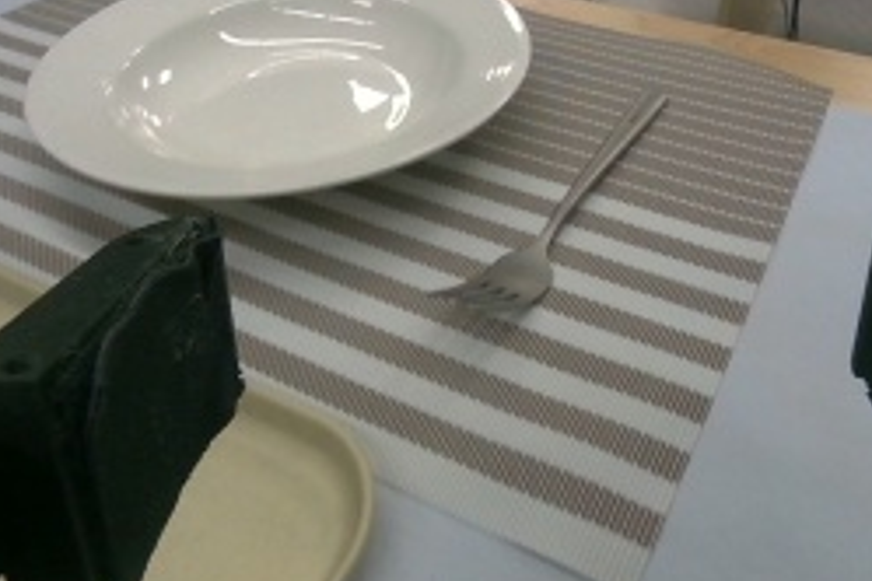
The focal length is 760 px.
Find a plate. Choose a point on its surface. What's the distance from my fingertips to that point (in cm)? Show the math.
Where the fingertips would meet: at (552, 310), depth ≈ 11.2 cm
Plate: at (288, 71), depth ≈ 37.5 cm
Ahead = object depth − fingertip depth = 37.5 − 11.2 = 26.3 cm
Right of the fingertips ≈ -10.9 cm
Down from the fingertips ≈ -10.2 cm
Distance = √(ahead² + right² + down²) = √(26.3² + (-10.9)² + (-10.2)²) = 30.2 cm
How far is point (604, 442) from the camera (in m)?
0.225
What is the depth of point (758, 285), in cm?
27.3
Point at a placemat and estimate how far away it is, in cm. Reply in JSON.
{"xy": [527, 414], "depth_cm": 23.3}
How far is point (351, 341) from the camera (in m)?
0.256
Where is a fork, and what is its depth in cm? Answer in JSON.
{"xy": [506, 288], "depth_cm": 27.2}
